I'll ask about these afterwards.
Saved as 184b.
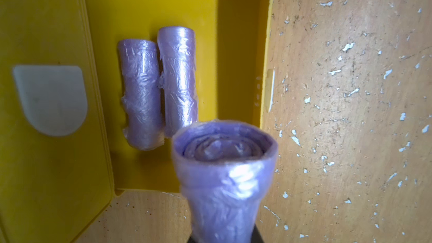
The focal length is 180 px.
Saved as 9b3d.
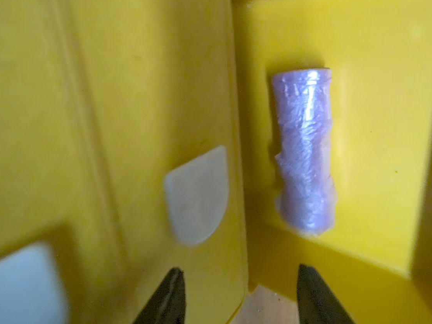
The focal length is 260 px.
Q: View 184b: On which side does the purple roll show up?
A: Left
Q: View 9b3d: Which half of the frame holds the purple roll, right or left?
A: Right
